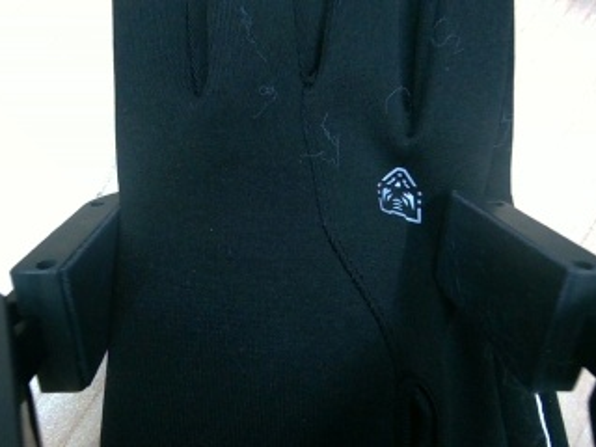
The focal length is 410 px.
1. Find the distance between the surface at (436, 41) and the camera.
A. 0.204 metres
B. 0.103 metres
B
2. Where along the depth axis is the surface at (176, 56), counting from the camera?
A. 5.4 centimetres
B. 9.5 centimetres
B
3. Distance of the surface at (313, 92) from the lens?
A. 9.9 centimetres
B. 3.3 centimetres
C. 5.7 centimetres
A
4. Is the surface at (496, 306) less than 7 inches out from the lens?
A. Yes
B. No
A
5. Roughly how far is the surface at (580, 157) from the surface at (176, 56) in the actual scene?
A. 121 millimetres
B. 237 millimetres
A
